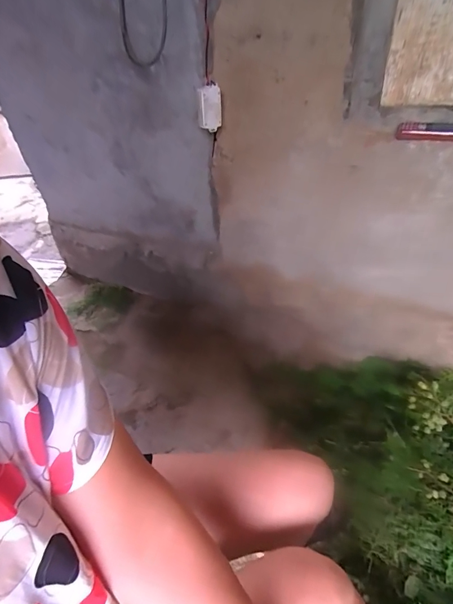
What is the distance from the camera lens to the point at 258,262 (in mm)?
1090

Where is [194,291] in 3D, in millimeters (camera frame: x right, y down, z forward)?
(-116, -37, 1272)

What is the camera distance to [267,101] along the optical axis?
0.828 metres

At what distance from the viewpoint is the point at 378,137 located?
792 millimetres

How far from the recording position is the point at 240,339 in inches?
48.30

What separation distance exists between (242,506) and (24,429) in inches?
11.91

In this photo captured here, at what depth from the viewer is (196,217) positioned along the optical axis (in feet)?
3.708

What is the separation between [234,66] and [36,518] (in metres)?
0.920

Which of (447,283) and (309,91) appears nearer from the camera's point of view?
(309,91)

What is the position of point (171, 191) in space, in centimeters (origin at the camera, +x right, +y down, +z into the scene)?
(-17.5, -34.7, 111.6)

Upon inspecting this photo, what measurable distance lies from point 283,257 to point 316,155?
0.302m

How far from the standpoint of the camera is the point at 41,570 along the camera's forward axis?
0.746ft

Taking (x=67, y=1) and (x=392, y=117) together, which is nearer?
(x=392, y=117)

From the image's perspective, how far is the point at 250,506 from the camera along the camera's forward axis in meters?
0.426

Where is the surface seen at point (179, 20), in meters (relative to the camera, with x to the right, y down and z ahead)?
(-0.105, -0.627, 0.789)

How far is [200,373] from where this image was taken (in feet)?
3.716

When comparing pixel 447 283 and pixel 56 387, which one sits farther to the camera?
pixel 447 283

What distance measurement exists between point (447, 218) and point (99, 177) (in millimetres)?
1048

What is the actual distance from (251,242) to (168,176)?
324 millimetres

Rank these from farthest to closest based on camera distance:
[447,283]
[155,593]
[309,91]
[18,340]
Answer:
[447,283], [309,91], [155,593], [18,340]

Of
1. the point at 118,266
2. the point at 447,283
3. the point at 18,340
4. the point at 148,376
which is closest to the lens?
the point at 18,340

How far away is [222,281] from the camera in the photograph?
3.855ft

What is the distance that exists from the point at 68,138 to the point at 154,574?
4.090ft
